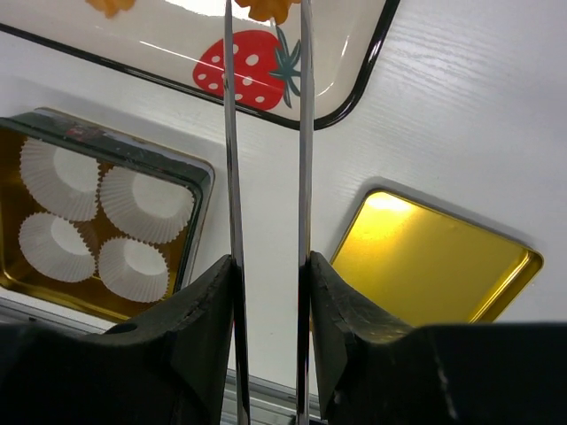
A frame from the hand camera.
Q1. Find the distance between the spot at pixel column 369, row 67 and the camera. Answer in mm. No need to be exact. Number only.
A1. 249

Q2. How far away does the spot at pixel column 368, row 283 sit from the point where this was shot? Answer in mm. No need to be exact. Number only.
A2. 350

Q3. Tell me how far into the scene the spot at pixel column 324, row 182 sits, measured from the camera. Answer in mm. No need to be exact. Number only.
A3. 308

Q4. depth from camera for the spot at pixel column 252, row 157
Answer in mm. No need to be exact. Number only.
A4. 304

